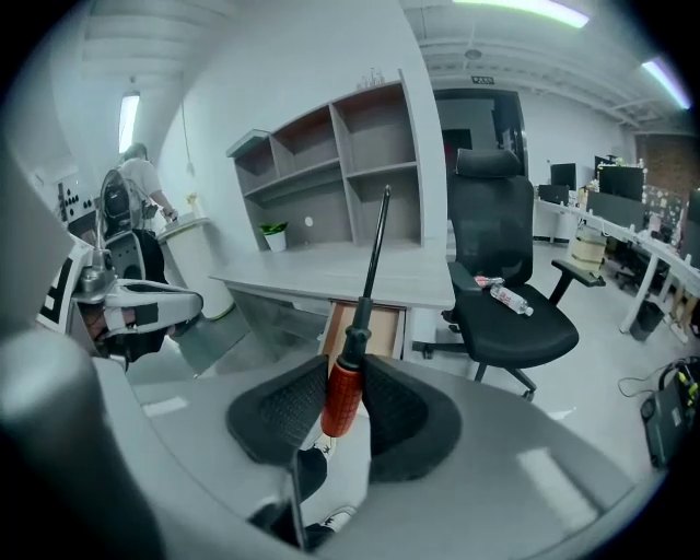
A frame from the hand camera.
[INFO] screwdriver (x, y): (340, 391)
